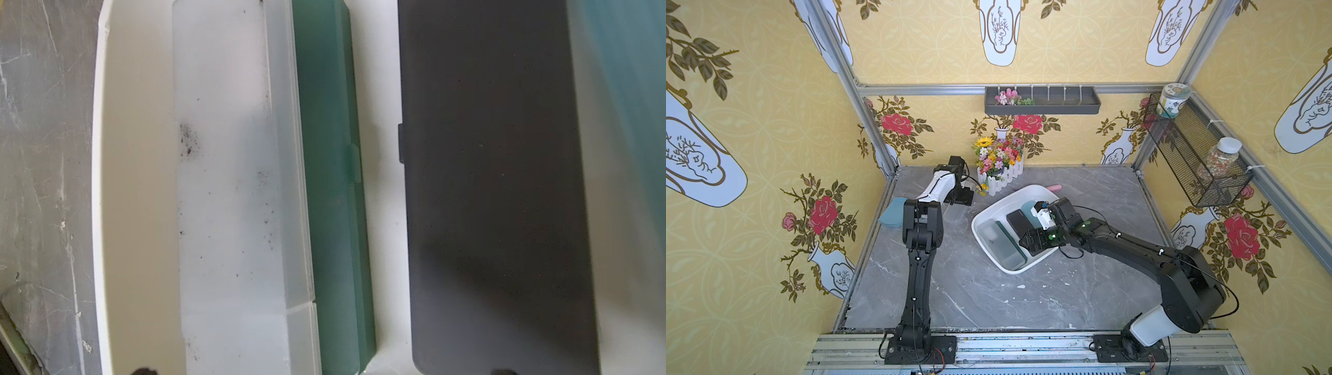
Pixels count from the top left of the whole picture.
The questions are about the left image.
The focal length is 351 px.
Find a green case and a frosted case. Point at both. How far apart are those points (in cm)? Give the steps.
Green case: at (334, 197), depth ≈ 18.3 cm
Frosted case: at (238, 197), depth ≈ 17.8 cm
Offset in the image plane ≈ 4.9 cm
Depth offset = 18.3 − 17.8 = 0.5 cm
Distance = √(offset in the image plane² + depth offset²) = √(4.9² + 0.5²) = 4.9 cm
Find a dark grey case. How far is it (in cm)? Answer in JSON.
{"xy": [494, 144], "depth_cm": 14.9}
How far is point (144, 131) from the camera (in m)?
0.213
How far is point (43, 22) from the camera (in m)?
0.395
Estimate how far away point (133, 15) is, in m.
0.207
